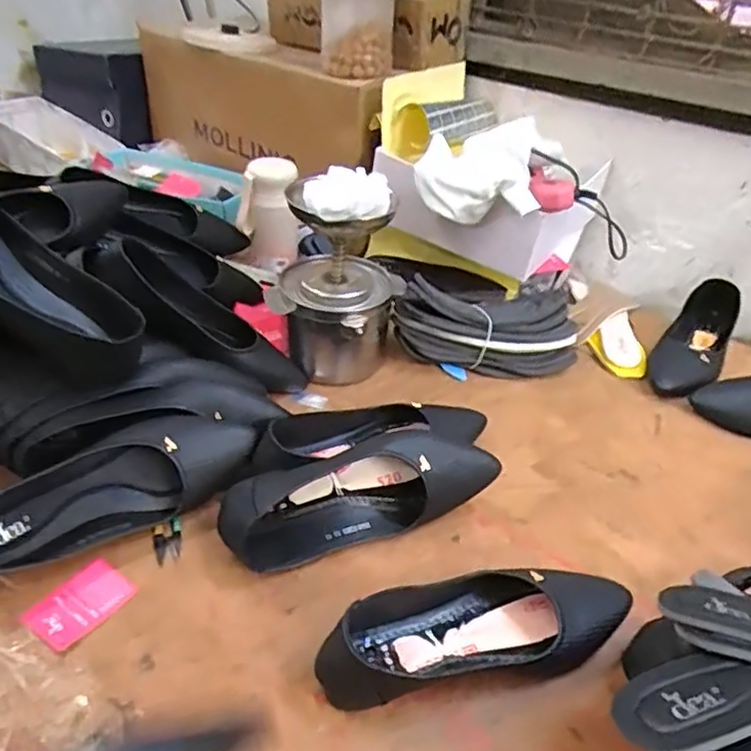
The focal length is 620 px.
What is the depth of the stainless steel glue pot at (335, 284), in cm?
79.1
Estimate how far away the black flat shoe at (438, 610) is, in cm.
50.1
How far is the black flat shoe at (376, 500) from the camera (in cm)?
58.7
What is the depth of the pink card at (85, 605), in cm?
52.5
